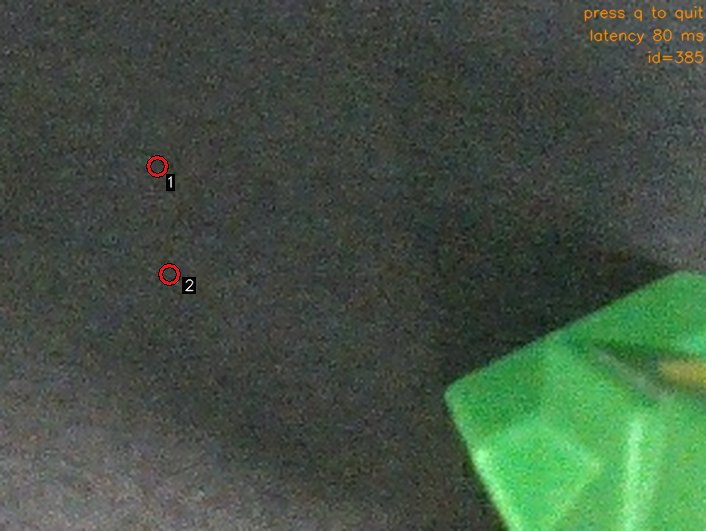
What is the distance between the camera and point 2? 17.0 cm
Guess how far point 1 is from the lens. 16.9 cm
